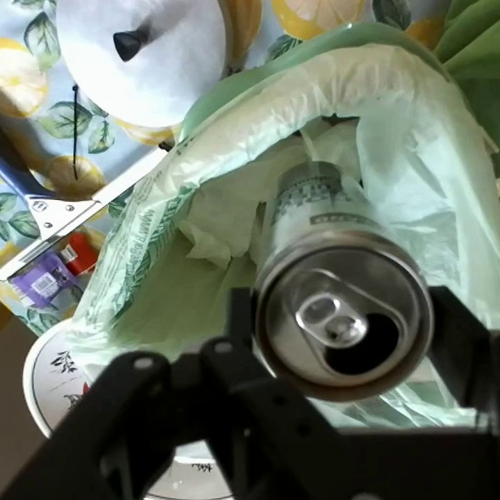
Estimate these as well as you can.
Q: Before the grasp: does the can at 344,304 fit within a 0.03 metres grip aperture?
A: No.
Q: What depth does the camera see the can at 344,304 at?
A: Depth: 14.5 centimetres.
